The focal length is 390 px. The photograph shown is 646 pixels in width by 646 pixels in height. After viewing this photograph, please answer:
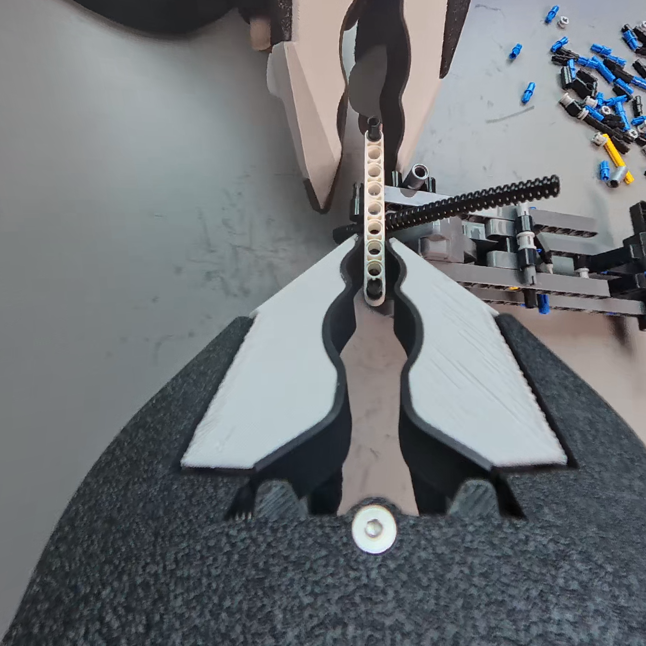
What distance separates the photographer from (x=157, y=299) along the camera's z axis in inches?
7.55

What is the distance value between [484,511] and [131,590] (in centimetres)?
4.6

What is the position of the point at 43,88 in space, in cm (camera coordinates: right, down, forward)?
(-13.8, -12.1, 20.5)

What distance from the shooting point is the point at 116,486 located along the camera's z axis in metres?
0.07

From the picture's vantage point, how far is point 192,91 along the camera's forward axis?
0.21 m

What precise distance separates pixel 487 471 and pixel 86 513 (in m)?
0.06

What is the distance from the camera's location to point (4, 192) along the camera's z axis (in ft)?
0.64

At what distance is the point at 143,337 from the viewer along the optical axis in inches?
7.41

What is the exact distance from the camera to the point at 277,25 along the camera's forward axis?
0.13 metres

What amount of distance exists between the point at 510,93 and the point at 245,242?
0.21 metres

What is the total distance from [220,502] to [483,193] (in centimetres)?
11.9

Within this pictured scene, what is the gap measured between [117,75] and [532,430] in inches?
10.03

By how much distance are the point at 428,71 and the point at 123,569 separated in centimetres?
18.7

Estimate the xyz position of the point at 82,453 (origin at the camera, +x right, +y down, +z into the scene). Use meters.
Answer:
(-0.093, 0.049, 0.178)

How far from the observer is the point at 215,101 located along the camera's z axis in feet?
0.70

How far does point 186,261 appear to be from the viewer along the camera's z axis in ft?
0.64

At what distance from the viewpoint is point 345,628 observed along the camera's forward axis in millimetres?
48

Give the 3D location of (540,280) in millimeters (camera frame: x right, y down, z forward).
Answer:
(104, -21, 170)
